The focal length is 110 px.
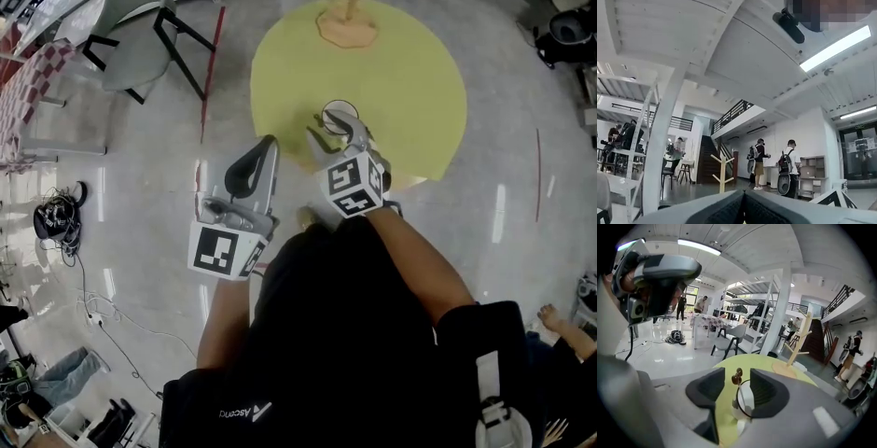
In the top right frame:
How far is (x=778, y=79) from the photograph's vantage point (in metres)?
2.284

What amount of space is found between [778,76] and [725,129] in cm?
360.3

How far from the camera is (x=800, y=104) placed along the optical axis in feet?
9.646

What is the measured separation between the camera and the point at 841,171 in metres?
2.479

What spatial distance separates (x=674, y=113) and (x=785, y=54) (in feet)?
21.839

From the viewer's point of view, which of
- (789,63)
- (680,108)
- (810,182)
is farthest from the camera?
(680,108)

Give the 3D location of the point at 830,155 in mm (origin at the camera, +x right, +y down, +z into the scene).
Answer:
(2651, 1065, 2218)

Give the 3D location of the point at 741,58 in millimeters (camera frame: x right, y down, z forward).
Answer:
(70, -980, 1966)

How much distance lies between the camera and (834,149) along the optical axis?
251.1cm

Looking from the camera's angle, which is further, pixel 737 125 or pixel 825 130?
pixel 737 125

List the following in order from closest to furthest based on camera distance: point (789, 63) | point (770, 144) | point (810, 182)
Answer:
point (789, 63) → point (810, 182) → point (770, 144)

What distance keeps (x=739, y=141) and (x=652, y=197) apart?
15.439ft

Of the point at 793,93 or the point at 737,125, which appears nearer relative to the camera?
the point at 793,93

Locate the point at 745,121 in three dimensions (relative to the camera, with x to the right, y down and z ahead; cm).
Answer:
(30.6, 33.9, 385.3)

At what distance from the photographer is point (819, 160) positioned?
7.200ft

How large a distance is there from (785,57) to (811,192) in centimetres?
331.2

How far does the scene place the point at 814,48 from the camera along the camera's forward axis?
58.30 inches

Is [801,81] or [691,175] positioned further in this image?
[691,175]

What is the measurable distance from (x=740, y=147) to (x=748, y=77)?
3928mm

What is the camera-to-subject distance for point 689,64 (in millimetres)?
2079

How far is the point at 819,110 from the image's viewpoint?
2.717m

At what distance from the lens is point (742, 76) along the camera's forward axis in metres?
2.334

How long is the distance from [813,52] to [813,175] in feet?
9.506
